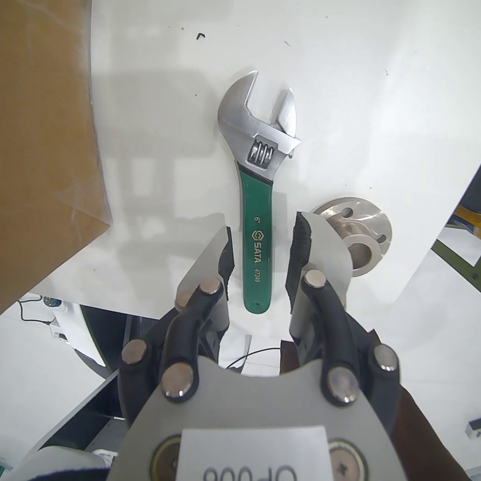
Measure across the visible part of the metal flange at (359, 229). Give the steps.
Physical size: about 4.3 cm
Endpoints: (339, 198), (379, 261)
Size in pixels = sqrt((379 - 339)^2 + (261 - 198)^2) = 75 px
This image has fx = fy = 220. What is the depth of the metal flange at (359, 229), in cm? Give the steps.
Distance from the camera = focal length * physical size / size in pixels = 220 * 4.3 / 75 = 12.6 cm
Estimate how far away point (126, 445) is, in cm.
4.5
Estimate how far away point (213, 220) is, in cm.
14.4
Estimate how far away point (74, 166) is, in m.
0.11
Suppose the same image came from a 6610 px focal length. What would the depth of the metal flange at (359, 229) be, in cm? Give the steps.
Distance from the camera = focal length * physical size / size in pixels = 6610 * 4.3 / 75 = 379.0 cm
